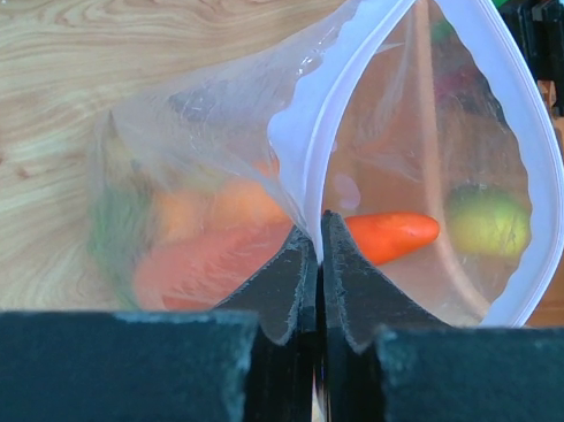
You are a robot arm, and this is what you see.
Which has the larger depth value, the carrot at <393, 233> or the bag? the carrot
Does a 0.04 meters opening suffice to grasp the yellow-green fruit at <487, 220> across its width? yep
How far is it from the carrot at <393, 233> over to the yellow-green fruit at <487, 220>? ~0.039 meters
